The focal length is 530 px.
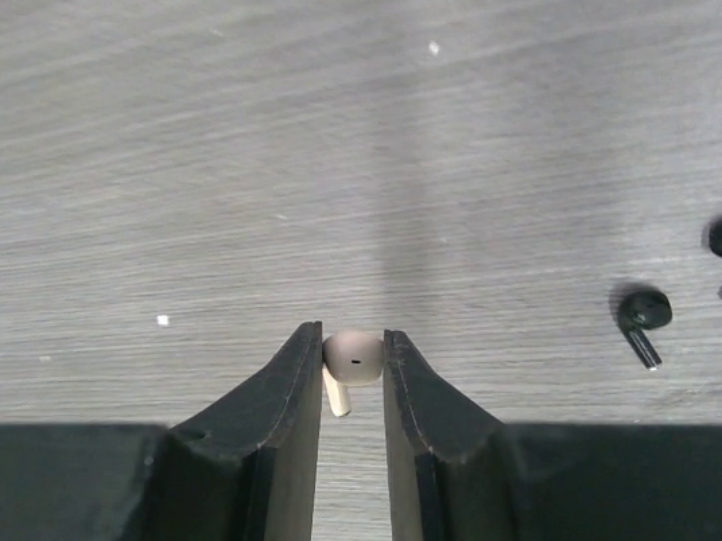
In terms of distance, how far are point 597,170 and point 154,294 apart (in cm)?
20.2

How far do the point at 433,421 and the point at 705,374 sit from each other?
6.44 inches

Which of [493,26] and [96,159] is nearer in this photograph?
[493,26]

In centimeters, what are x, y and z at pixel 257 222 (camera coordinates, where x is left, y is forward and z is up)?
(4.5, 23.3, 2.1)

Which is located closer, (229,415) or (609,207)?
(229,415)

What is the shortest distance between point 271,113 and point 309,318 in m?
0.089

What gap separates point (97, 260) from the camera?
259 mm

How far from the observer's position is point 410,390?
0.098 meters

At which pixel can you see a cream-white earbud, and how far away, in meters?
[357, 357], 0.147 meters

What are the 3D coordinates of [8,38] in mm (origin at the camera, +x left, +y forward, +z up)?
(168, 252, 111)

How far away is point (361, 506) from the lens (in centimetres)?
24.3

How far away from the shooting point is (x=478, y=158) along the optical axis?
0.204m

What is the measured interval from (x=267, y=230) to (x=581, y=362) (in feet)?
0.463

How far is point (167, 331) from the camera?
25.5 cm

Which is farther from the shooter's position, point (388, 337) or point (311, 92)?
point (311, 92)

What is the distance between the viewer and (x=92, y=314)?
0.266 meters

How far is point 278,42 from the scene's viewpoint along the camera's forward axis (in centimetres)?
21.7

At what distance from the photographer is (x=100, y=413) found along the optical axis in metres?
0.276
